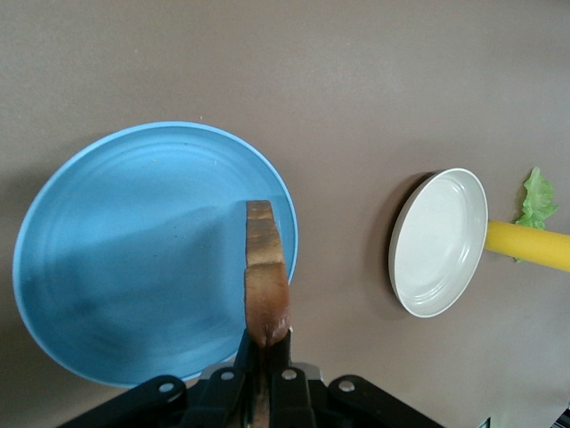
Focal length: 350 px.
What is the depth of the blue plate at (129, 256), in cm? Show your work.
Real size ≈ 19.8 cm
Edge pixels: (66, 367), (238, 138)
Size in the image = √((238 - 66)² + (367 - 138)²) = 286 px
Depth = focal length · real size / size in the image = 350 · 19.8 / 286 = 24.2 cm
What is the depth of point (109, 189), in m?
0.232
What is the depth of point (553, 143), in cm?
62.6
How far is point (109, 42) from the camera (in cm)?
22.1
